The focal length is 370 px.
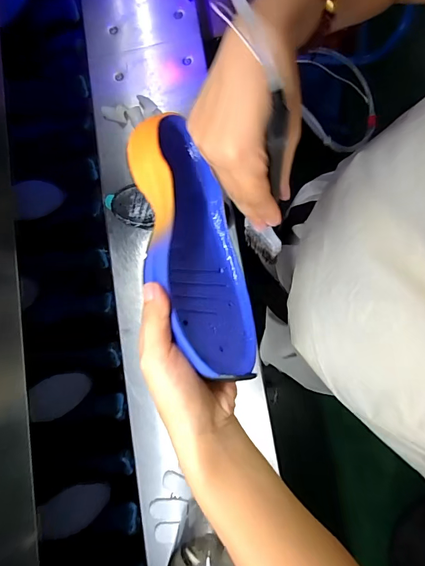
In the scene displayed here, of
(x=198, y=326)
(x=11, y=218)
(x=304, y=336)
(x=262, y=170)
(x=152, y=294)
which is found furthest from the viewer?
(x=11, y=218)

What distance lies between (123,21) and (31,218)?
0.459 metres

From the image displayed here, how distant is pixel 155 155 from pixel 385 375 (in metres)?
0.232

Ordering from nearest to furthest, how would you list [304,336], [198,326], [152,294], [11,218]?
[152,294] → [198,326] → [304,336] → [11,218]

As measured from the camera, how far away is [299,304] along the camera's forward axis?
0.343 m

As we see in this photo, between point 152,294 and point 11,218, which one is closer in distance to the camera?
point 152,294

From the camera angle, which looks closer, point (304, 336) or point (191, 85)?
point (304, 336)

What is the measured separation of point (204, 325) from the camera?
0.917ft

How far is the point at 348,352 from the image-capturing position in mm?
278

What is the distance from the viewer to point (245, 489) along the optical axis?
0.250 metres

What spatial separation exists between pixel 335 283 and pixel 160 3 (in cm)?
75.6

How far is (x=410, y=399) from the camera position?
0.763ft

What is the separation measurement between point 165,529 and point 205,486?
0.490 m

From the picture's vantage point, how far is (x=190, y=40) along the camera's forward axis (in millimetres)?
694

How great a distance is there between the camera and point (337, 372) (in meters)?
0.297

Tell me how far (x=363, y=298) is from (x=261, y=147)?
12.7 centimetres

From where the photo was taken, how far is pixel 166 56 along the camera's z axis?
0.699 metres

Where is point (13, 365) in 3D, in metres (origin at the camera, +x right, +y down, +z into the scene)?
(-0.371, 0.151, 0.676)

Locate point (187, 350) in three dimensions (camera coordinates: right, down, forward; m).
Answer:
(-0.017, 0.044, 0.246)

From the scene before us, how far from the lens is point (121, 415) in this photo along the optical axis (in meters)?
0.699

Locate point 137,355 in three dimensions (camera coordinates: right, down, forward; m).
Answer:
(-0.134, 0.124, 0.653)

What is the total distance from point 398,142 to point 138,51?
0.652 meters
